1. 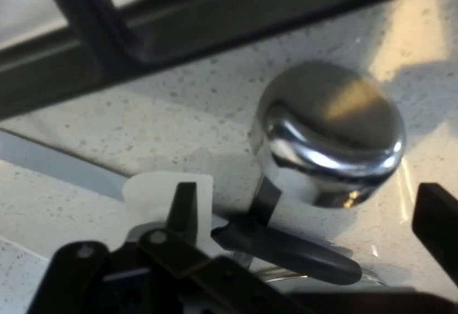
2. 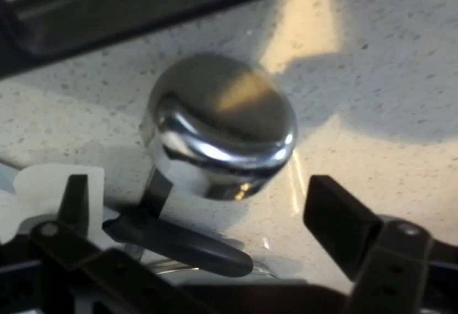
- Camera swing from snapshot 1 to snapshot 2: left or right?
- right
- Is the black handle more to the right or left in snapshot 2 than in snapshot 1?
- left
